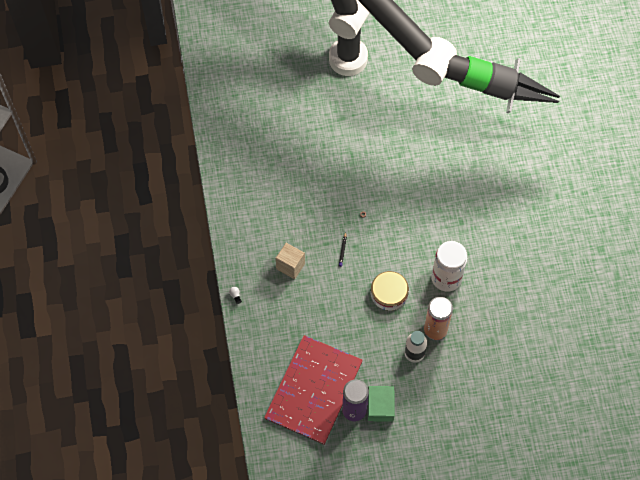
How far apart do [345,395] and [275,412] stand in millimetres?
192

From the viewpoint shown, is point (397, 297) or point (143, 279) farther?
point (143, 279)

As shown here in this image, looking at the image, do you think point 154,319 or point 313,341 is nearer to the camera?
point 313,341

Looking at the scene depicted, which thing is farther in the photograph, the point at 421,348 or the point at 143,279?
the point at 143,279

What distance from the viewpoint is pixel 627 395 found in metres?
2.859

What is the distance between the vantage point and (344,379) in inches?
112.68

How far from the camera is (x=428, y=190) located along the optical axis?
10.070 feet

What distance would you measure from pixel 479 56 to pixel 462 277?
61.7cm

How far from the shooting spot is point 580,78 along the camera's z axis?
3197mm

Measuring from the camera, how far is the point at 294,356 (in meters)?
2.884

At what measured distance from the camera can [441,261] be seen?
2.847 m

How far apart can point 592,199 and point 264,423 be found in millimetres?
932

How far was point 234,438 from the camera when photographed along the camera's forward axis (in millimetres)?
3740

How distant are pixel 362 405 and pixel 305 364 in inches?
7.73

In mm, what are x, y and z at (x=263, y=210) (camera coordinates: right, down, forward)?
(-132, -69, 3048)

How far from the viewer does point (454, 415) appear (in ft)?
9.319

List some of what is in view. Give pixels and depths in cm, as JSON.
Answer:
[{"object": "book", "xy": [313, 389], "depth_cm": 285.3}]

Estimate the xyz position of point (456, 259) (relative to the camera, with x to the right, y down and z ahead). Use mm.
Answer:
(298, 43, 2849)
